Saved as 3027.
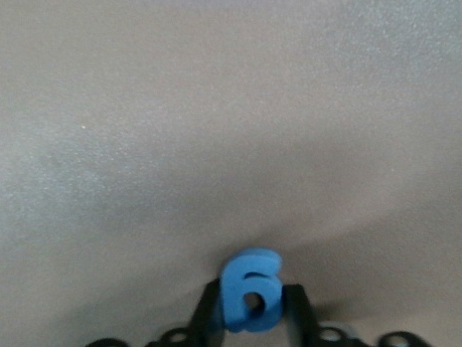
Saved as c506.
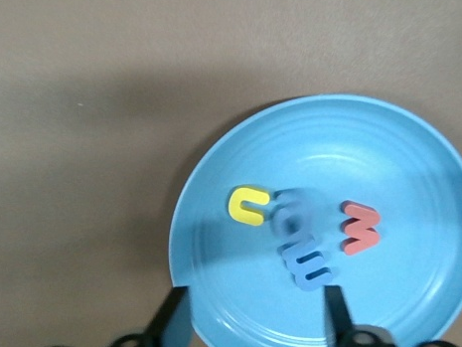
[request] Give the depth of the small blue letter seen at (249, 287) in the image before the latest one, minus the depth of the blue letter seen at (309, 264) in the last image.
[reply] -109 millimetres
